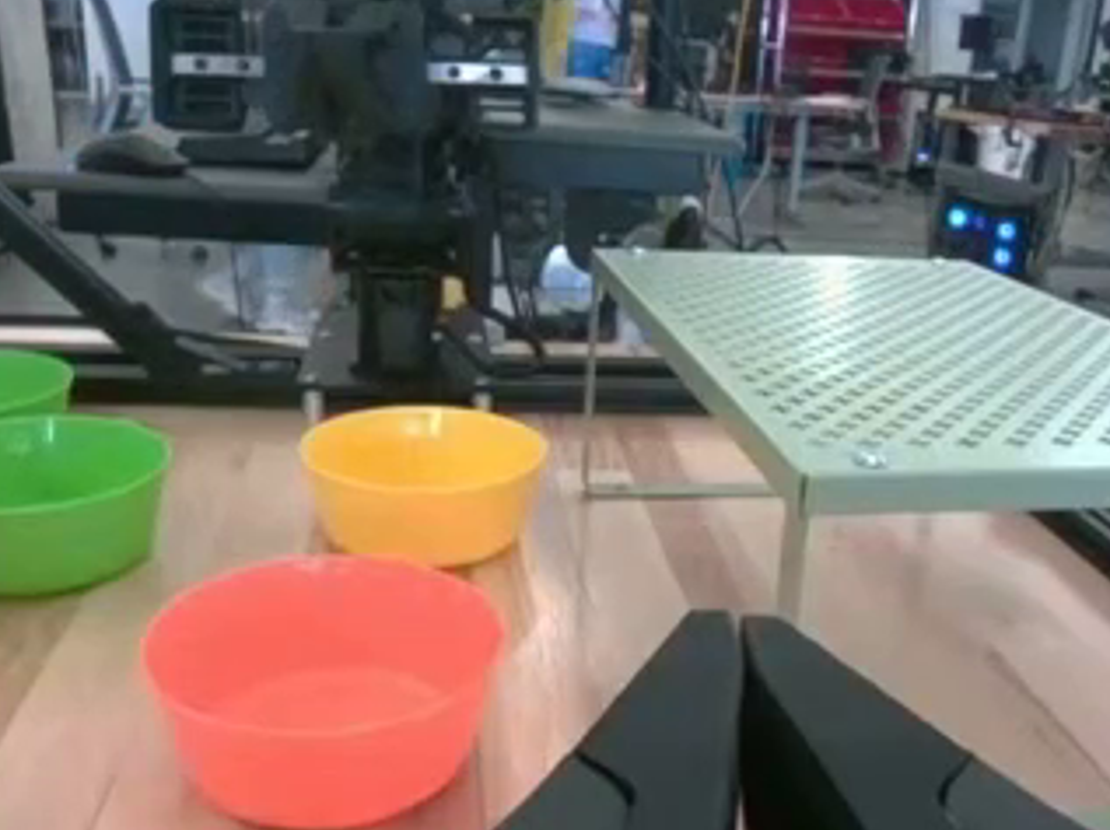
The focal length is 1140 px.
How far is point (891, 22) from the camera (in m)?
4.236
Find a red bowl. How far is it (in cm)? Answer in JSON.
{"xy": [327, 684], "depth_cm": 43.3}
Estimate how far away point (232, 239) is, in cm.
126.4
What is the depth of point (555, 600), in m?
0.520
